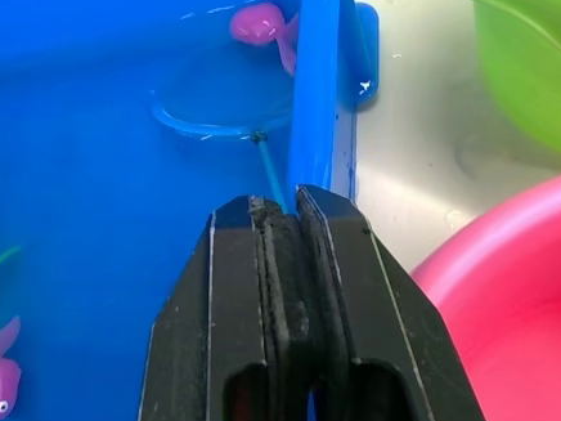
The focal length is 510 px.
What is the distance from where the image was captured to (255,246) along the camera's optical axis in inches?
2.74

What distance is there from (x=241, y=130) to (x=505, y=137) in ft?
0.316

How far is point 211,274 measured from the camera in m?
0.065

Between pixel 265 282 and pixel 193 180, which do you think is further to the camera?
pixel 193 180

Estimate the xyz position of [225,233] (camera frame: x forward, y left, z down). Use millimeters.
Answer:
(72, 8, 3)

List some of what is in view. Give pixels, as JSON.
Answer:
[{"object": "net hoop", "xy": [219, 116]}]

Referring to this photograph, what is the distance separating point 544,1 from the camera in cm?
10.3

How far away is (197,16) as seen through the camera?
212 mm

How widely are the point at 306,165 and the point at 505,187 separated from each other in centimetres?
9.6

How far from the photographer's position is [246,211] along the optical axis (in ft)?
0.259

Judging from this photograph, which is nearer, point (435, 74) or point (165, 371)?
point (165, 371)

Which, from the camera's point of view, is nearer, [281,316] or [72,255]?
[281,316]

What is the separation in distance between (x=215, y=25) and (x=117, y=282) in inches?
4.54

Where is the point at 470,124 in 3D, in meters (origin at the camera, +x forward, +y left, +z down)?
(0.186, -0.069, -0.032)

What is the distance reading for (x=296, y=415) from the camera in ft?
0.206

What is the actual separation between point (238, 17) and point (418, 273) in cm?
14.1

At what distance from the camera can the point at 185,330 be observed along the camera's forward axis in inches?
2.38

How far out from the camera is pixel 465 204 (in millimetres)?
177
